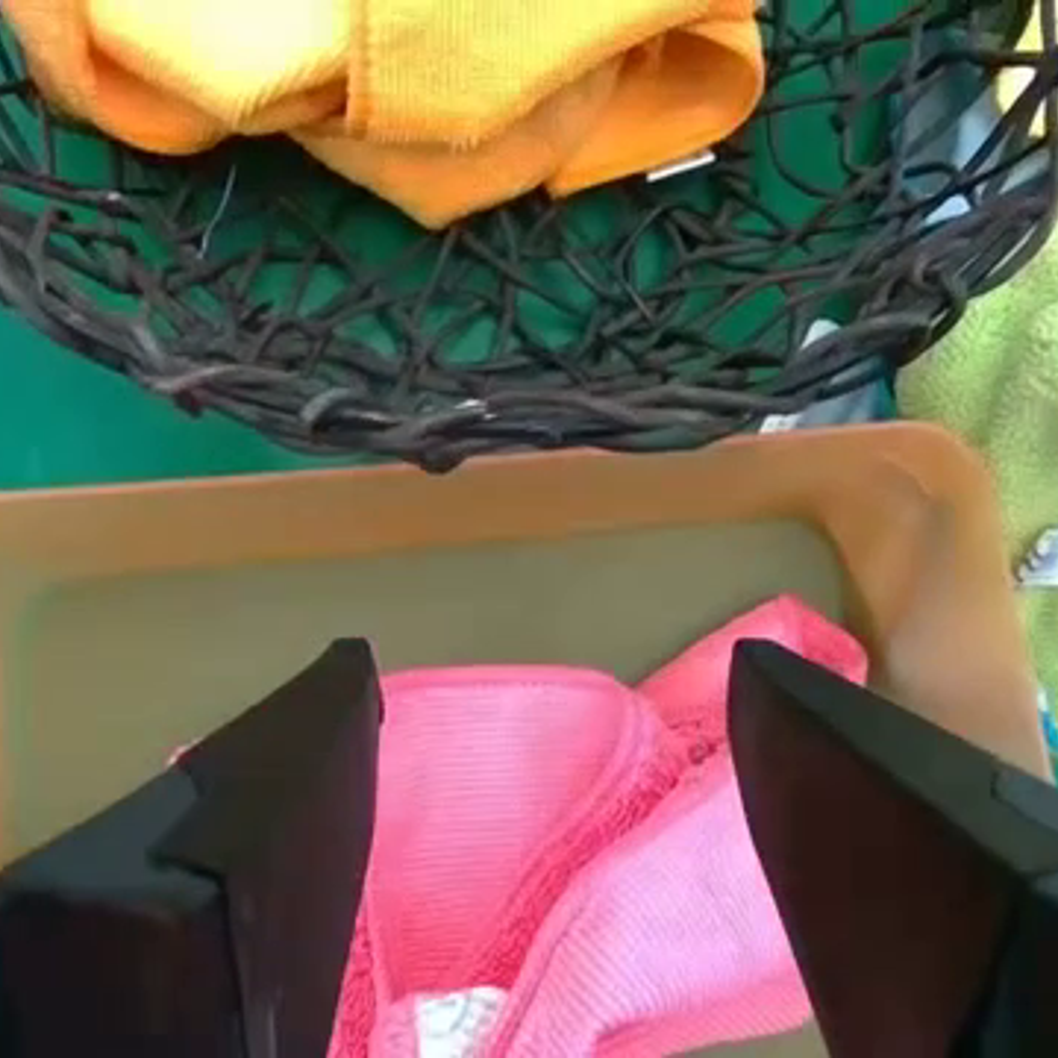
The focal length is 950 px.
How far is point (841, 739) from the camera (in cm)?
8.1
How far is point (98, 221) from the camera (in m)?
0.258
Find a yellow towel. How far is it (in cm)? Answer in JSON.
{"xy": [462, 101], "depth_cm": 23.0}
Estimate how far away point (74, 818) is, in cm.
25.2
